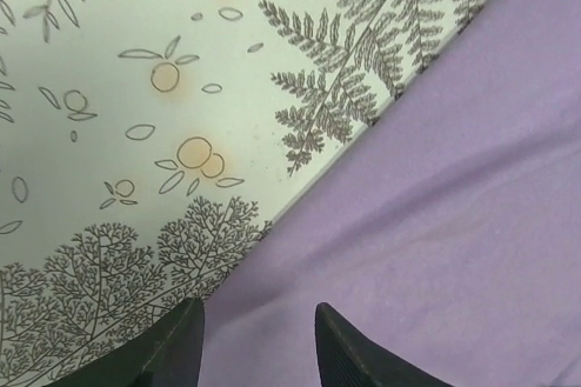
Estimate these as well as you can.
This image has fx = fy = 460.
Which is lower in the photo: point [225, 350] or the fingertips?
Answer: Point [225, 350].
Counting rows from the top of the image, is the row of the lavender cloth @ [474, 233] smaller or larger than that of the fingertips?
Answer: Smaller.
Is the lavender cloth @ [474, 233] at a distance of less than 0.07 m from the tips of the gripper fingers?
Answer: Nope.
